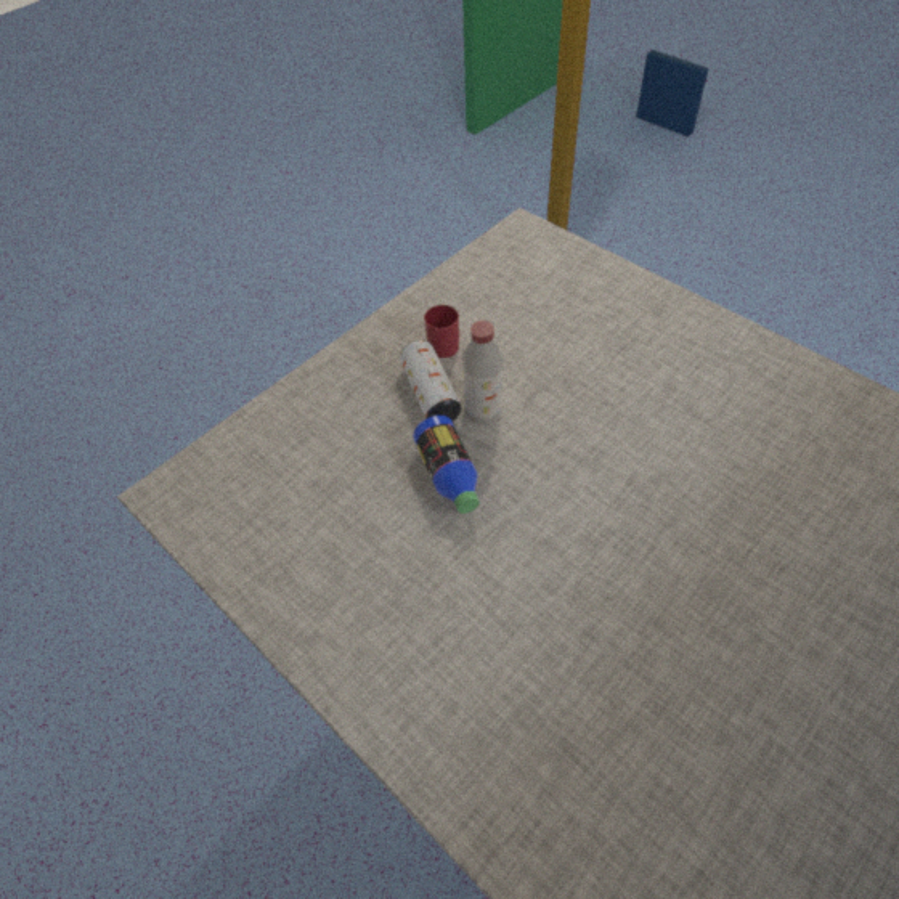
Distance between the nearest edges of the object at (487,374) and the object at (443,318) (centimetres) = 9.2
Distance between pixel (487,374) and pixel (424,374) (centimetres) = 11.5
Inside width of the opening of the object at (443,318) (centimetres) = 5.0
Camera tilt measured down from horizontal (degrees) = 53
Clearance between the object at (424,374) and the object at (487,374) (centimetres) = 0.7
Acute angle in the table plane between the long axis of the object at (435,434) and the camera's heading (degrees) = 17
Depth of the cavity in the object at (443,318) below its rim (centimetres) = 6.2
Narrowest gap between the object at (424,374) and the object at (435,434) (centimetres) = 2.1
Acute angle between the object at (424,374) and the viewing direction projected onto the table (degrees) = 16
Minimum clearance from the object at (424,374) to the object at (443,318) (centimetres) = 0.8
